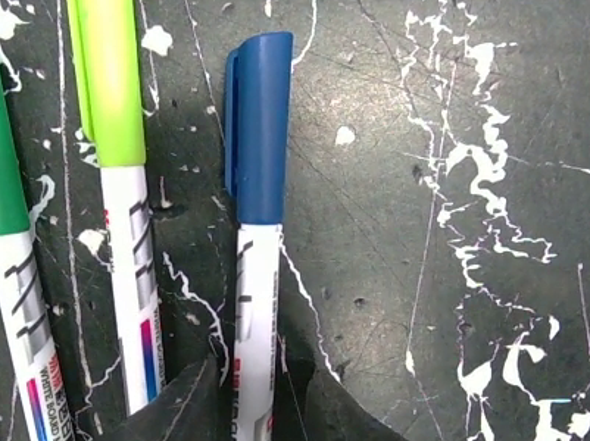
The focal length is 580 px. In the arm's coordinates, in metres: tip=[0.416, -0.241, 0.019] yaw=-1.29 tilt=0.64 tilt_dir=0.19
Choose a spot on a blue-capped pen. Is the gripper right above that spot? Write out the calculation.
Blue-capped pen: pixel (258, 66)
Where the gripper would land: (259, 375)
Gap right in the picture ≈ 0.000 m
Gap up in the picture ≈ 0.073 m
Picture right, in the arm's axes = (cos(yaw), sin(yaw)) = (cos(-1.29), sin(-1.29)) = (0.277, -0.961)
Picture up, in the arm's axes = (-sin(yaw), cos(yaw)) = (0.961, 0.277)
Move = gap right × picture right + gap up × picture up = 0.000 × (0.277, -0.961) + 0.073 × (0.961, 0.277) = (0.070, 0.020) m
Target = tip + move = (0.416, -0.241) + (0.070, 0.020) = (0.486, -0.221) m
Distance to move = √(0.070² + 0.020²) = 0.073 m
Lined up (within 0.02 m)? 0.073 ≥ 0.02, so no
